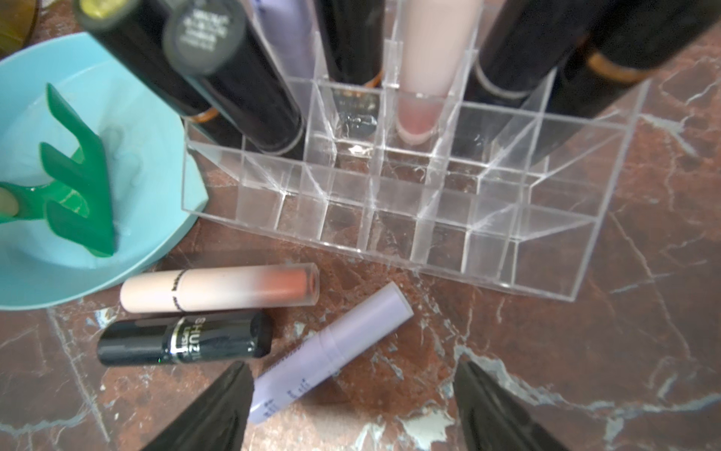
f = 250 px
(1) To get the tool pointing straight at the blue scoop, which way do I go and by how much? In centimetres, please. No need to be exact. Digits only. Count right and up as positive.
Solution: -16, +0
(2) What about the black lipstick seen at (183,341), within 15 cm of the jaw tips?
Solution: yes
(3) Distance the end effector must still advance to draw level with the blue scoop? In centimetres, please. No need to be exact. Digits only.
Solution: 5
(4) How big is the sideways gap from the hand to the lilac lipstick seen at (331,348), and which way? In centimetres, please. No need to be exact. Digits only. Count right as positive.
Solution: -1
